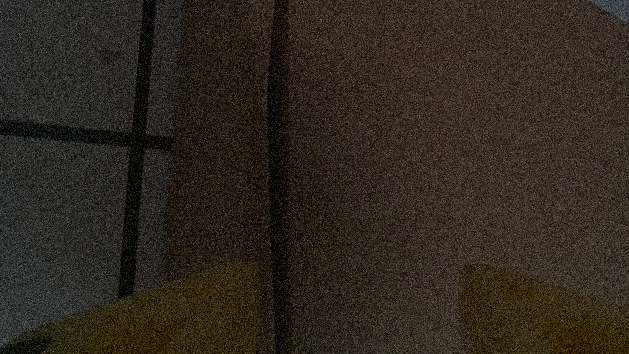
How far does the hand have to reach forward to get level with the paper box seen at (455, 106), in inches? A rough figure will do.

3 inches

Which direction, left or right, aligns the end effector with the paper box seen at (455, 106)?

right

